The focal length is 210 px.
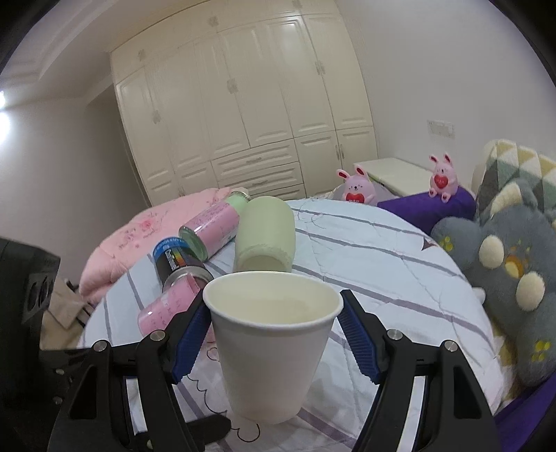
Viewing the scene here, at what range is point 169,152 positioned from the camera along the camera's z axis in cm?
177.7

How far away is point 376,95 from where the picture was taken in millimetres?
1385

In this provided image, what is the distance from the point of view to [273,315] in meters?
0.124

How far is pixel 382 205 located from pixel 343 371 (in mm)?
608

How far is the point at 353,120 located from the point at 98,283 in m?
2.271

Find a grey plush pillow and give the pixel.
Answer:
(504, 260)

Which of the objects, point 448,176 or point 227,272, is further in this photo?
point 448,176

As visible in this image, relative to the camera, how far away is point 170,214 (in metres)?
1.215

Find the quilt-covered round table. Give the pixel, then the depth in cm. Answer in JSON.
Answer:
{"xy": [382, 257], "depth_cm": 23.0}

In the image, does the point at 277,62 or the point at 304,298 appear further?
the point at 277,62

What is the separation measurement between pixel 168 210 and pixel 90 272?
26.43 inches

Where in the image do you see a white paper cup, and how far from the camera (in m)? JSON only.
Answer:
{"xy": [272, 344], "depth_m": 0.078}

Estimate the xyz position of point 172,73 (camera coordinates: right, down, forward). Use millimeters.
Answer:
(-942, -1537, 1379)

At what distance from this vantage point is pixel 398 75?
971mm

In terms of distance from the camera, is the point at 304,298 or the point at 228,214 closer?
the point at 304,298

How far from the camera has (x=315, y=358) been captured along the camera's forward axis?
9.1 centimetres

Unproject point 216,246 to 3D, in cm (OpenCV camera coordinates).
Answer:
(-8.9, 1.2, 32.4)

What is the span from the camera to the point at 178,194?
1.987 m

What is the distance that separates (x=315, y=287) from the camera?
0.397 feet

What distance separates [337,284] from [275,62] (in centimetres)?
198.5
